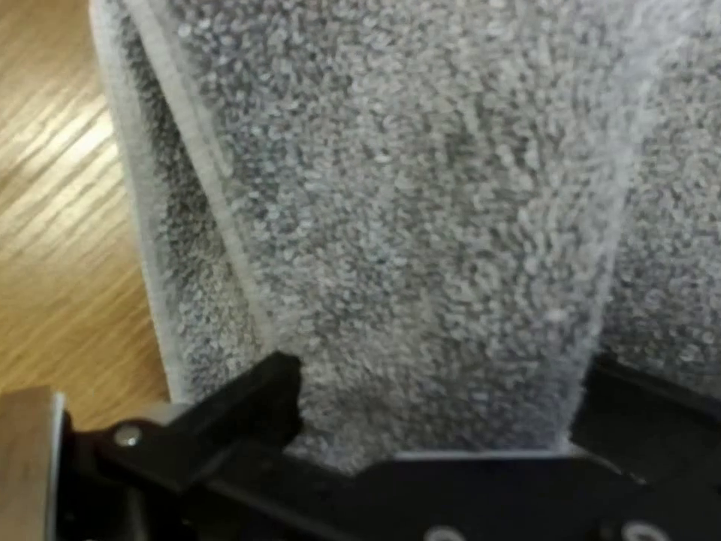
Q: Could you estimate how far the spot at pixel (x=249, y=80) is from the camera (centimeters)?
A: Its depth is about 11.9 centimeters.
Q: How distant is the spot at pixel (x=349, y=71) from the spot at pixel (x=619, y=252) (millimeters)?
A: Looks like 78 millimeters.
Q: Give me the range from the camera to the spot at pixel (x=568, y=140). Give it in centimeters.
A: Approximately 11.7 centimeters.
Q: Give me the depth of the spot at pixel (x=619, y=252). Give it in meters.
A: Maybe 0.139 meters.
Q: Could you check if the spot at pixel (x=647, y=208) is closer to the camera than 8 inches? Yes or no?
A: yes
